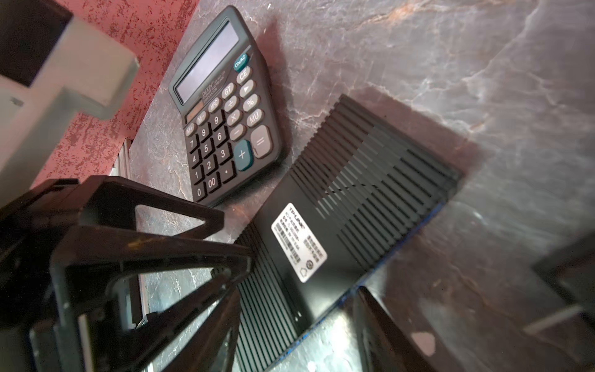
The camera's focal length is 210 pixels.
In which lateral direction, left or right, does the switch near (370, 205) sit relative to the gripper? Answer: right
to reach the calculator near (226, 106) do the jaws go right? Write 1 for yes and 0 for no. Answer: 0
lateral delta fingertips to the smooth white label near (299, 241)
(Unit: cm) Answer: right: 0.4
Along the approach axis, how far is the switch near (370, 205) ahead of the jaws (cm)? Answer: 1.5
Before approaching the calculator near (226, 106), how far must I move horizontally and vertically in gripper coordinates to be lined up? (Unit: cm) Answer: left: 5.9 and up: 5.8
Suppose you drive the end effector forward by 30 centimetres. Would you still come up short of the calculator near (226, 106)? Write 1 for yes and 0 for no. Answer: 0
